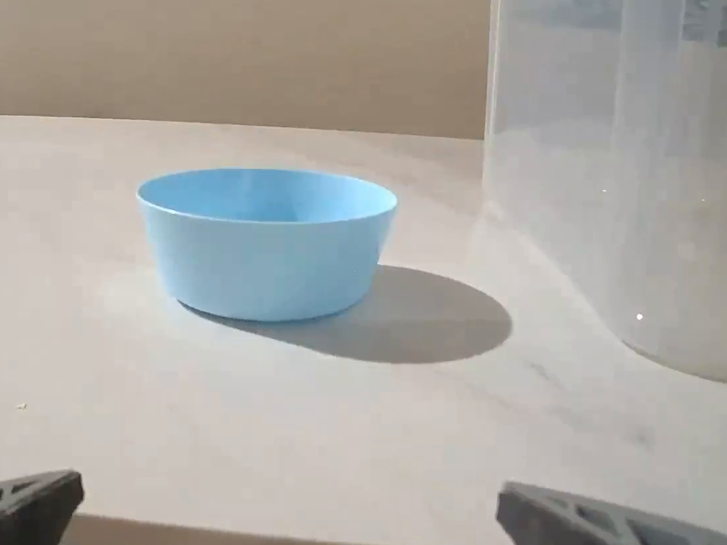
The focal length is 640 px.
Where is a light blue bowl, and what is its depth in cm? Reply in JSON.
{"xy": [250, 245], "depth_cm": 24.6}
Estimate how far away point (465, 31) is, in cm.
109.3
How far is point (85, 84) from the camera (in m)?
1.137
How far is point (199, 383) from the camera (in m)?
0.223
